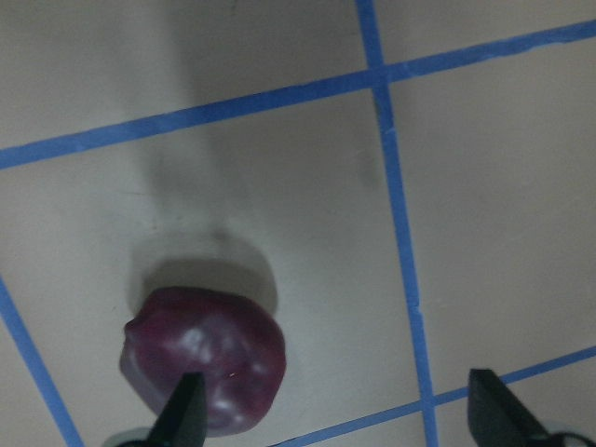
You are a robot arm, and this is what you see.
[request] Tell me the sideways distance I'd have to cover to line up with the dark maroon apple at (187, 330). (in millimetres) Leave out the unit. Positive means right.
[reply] -72
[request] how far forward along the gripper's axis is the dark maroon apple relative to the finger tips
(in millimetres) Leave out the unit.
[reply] 67
